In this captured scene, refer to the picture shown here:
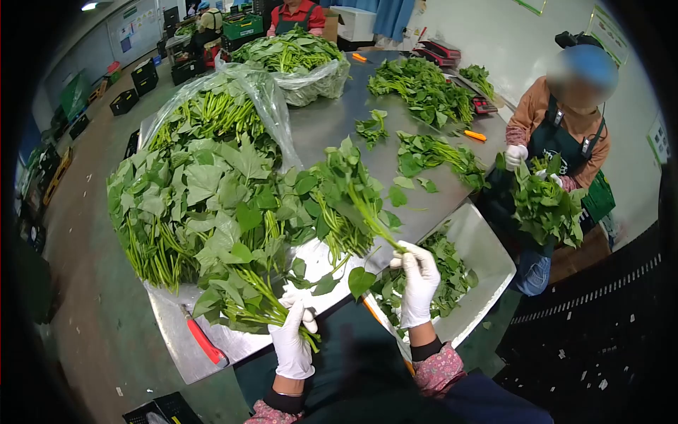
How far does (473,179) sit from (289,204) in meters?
0.650

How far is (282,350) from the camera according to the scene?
28.1cm

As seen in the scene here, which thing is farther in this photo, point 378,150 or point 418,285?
point 378,150

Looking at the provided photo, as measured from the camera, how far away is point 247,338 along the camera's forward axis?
40.1 centimetres

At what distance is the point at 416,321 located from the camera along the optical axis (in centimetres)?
32.5

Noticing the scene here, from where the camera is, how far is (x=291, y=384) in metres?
0.264

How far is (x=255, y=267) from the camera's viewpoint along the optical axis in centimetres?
35.8

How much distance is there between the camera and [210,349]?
351mm

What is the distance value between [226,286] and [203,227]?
0.147 m

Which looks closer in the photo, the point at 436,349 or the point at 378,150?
the point at 436,349

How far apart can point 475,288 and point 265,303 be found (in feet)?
3.287

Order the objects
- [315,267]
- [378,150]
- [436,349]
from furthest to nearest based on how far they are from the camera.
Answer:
[378,150] > [315,267] > [436,349]

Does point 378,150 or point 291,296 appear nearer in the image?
point 291,296

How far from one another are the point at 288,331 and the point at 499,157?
2.128 ft

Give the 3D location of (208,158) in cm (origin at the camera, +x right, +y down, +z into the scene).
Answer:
(-26.2, -10.3, 34.8)

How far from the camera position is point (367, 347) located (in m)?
0.459

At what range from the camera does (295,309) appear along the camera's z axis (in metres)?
0.311

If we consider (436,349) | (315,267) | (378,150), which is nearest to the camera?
(436,349)

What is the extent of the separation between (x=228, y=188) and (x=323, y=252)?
0.279 meters

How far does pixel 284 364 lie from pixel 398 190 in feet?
1.822

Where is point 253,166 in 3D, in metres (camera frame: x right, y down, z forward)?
(-0.186, -0.093, 0.407)

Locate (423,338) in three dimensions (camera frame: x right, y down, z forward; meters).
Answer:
(0.139, 0.224, 0.322)

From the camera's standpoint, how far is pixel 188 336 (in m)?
0.360
